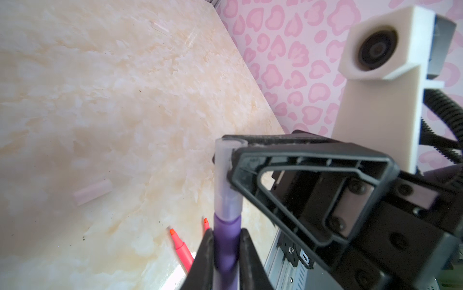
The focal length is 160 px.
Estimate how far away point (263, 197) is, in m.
0.08
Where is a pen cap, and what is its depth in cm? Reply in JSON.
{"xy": [234, 206], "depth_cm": 7.9}
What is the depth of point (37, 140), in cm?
18.1
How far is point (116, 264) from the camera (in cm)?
18.7
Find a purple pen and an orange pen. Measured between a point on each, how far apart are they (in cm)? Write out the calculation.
Purple pen: at (225, 263), depth ≈ 8.2 cm
Orange pen: at (182, 250), depth ≈ 22.9 cm
Difference in the image plane ≈ 10.4 cm
Depth difference = 22.9 - 8.2 = 14.7 cm
Total distance = sqrt(difference in the image plane^2 + depth difference^2) = sqrt(10.4^2 + 14.7^2) = 18.0 cm
